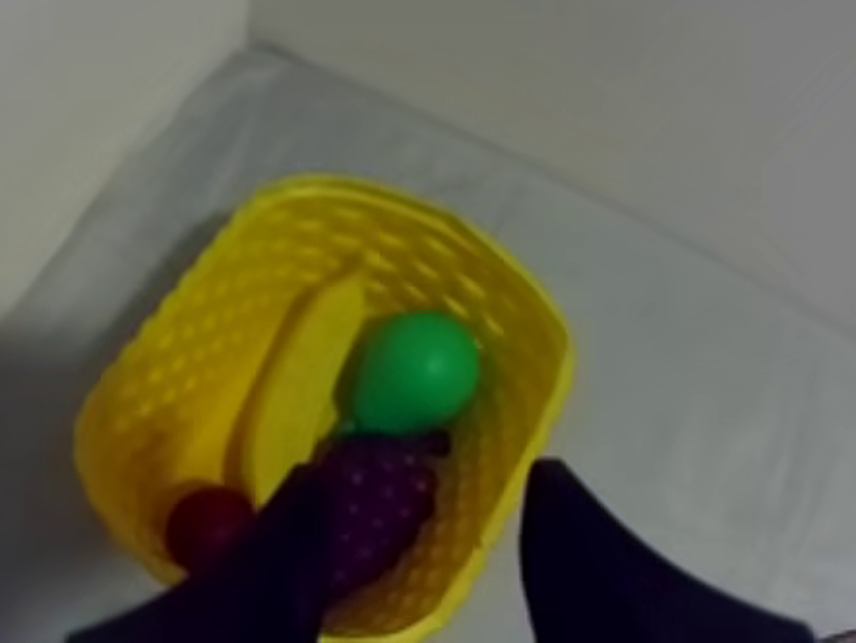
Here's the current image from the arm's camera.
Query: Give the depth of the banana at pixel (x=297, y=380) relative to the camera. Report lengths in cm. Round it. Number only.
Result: 42
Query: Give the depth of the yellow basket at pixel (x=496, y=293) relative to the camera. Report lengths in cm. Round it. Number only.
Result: 41
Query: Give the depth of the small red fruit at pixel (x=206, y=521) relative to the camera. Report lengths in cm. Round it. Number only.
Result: 33
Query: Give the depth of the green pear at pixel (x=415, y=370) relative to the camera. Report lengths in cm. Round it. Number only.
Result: 40
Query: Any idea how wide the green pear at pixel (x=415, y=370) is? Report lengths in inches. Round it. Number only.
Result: 3
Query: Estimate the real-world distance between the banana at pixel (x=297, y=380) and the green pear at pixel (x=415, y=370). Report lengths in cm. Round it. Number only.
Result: 7
